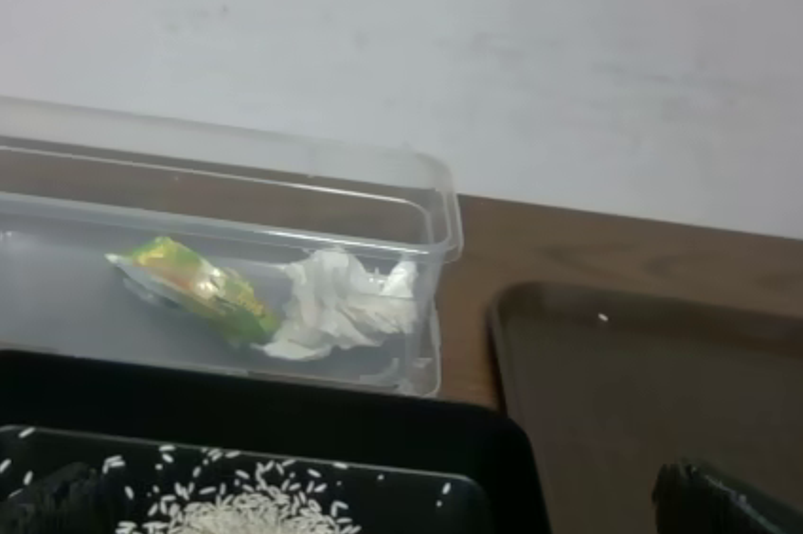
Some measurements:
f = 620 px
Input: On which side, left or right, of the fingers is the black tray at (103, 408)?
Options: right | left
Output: left
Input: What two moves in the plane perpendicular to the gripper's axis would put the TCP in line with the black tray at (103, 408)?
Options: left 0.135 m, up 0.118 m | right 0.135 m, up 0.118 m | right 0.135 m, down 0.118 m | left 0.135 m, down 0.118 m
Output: left 0.135 m, down 0.118 m
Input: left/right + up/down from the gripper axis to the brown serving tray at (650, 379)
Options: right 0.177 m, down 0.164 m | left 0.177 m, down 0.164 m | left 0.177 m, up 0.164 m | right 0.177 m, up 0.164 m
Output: right 0.177 m, down 0.164 m
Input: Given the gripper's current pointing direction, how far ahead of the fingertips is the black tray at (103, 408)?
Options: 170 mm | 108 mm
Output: 170 mm
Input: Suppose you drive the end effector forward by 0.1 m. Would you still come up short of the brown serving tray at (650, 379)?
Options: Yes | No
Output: Yes
